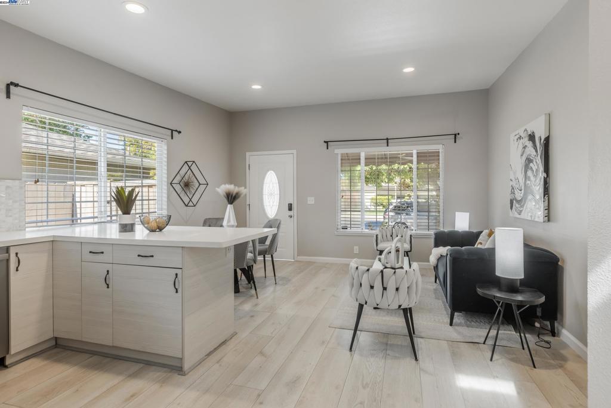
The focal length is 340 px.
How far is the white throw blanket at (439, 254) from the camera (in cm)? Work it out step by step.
Endpoints: (449, 246), (431, 266)
Actual size ≈ 31.0 cm
Size in the image = sqrt((449 - 431)^2 + (266 - 246)^2) = 27 px
Distance = focal length * actual size / size in the image = 340 * 31.0 / 27 = 390.4 cm
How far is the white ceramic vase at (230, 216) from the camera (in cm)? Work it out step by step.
Endpoints: (230, 204), (230, 227)
Actual size ≈ 23.2 cm
Size in the image = 227 - 204 = 23 px
Distance = focal length * actual size / size in the image = 340 * 23.2 / 23 = 343.0 cm
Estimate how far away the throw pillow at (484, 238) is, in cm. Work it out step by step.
Endpoints: (474, 245), (494, 245)
Actual size ≈ 23.1 cm
Size in the image = 494 - 474 = 20 px
Distance = focal length * actual size / size in the image = 340 * 23.1 / 20 = 392.7 cm
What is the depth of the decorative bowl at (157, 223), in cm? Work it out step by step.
Endpoints: (139, 217), (171, 219)
Actual size ≈ 26.1 cm
Size in the image = sqrt((171 - 139)^2 + (219 - 217)^2) = 32 px
Distance = focal length * actual size / size in the image = 340 * 26.1 / 32 = 277.3 cm
